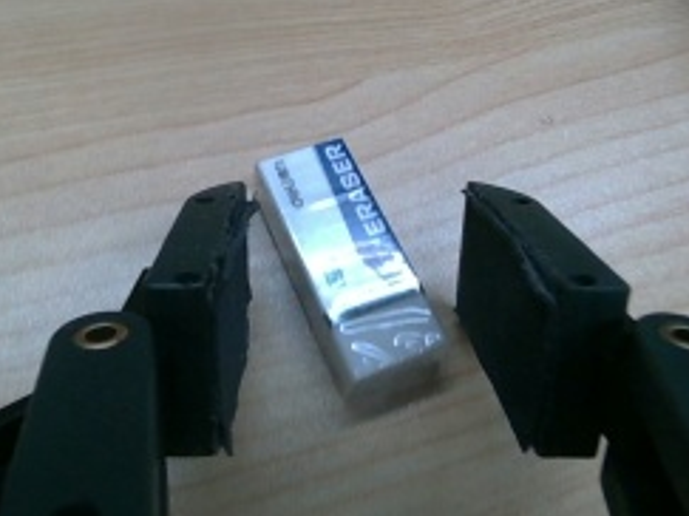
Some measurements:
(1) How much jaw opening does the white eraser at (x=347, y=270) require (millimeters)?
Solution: That'd be about 19 mm.
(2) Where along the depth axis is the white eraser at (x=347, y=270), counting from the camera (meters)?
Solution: Somewhere near 0.102 m.
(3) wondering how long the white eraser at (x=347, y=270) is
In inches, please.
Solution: I'd put the white eraser at (x=347, y=270) at 1.8 in.
